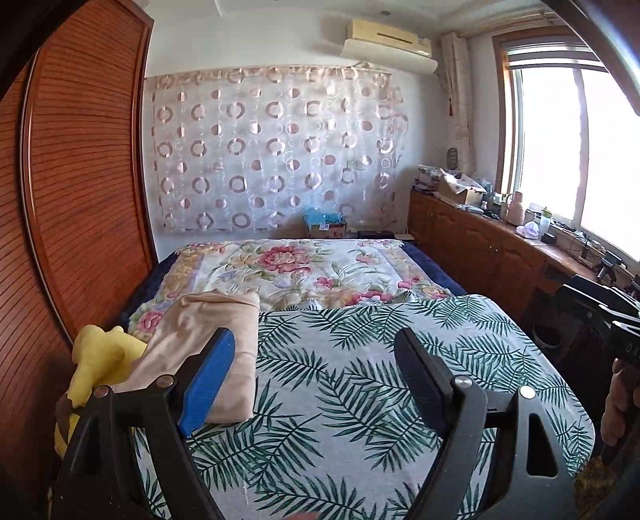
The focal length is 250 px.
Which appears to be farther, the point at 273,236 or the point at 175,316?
the point at 273,236

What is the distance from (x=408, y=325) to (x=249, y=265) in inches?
34.61

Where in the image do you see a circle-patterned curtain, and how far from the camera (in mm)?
[276,148], 1756 mm

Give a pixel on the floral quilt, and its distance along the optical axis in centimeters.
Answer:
[296, 268], 111.7 centimeters

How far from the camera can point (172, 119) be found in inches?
57.44

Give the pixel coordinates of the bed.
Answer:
[424,276]

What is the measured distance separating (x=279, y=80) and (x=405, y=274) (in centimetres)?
165.5

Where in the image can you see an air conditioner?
(390, 44)

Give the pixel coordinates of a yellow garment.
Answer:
(104, 360)

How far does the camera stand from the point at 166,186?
5.497ft

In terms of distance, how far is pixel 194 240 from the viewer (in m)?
1.906

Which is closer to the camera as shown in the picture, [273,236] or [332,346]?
[332,346]

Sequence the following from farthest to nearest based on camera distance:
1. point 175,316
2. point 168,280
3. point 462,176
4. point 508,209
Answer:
1. point 462,176
2. point 508,209
3. point 168,280
4. point 175,316

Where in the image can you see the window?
[560,148]

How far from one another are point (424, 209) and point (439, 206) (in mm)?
201

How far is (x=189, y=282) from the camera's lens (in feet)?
2.954

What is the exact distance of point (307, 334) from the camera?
1.237 ft

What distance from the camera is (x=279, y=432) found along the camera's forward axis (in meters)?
0.223

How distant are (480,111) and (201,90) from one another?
7.347ft

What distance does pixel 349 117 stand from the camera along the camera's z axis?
1741 mm

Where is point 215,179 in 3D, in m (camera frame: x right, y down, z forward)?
(-0.811, -0.635, 1.754)

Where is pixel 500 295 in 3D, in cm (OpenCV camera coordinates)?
(109.5, 20.2, 120.1)

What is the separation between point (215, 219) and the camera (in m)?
1.881
